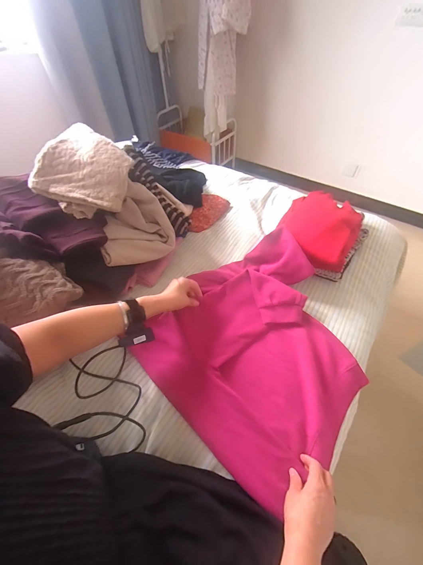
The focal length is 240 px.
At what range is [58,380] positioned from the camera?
21.83 inches

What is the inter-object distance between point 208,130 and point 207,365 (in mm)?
1782

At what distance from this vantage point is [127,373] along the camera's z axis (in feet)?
1.823

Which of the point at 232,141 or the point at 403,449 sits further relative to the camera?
the point at 232,141

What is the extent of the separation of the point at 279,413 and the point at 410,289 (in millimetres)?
1335

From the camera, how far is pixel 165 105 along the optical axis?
209.0cm

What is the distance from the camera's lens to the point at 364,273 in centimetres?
70.9

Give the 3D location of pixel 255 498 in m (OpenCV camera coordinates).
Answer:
(0.076, 0.370, 0.419)

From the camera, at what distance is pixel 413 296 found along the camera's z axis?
4.442ft

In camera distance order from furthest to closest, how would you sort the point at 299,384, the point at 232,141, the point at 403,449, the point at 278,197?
the point at 232,141 > the point at 403,449 > the point at 278,197 > the point at 299,384

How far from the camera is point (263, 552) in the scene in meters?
0.362

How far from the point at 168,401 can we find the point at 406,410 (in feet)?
3.891

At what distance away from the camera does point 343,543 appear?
2.342ft

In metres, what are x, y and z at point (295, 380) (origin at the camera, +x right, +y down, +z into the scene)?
(0.181, 0.211, 0.525)

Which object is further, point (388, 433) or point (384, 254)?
point (388, 433)

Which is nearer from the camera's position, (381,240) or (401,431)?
(381,240)

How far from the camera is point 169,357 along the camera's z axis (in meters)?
0.559

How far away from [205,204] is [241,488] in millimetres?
778

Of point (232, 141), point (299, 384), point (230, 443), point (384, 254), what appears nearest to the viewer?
point (230, 443)

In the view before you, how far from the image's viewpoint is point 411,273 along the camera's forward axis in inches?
55.20

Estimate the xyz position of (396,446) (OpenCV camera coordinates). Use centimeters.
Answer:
(82.0, 72.6, 108.2)

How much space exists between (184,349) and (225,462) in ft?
0.750

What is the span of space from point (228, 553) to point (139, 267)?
60.7 cm
